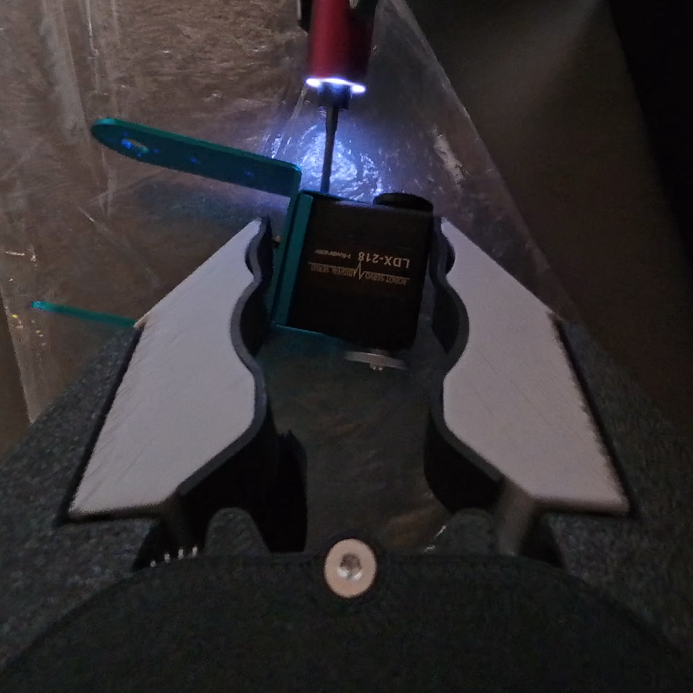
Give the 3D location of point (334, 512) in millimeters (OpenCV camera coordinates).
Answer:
(-3, 47, 152)

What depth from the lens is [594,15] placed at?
187 mm

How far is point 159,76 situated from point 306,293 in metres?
0.107

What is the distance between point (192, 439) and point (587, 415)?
0.201 ft

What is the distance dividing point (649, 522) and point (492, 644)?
2.9cm

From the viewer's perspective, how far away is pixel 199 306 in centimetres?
9.7

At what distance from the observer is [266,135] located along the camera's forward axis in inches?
6.42

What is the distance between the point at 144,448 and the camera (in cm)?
7.3

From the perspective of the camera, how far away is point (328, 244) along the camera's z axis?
0.447ft

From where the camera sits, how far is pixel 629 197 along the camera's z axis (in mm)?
177

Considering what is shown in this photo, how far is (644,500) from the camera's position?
0.217ft

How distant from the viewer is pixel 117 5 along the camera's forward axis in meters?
0.162

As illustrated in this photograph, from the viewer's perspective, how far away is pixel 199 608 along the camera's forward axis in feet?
0.178

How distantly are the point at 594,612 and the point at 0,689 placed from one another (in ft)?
0.190

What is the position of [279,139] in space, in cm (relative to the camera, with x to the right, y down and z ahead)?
(-2.5, -7.9, 16.3)

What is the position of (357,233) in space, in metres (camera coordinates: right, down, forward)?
(0.003, -0.036, 0.136)
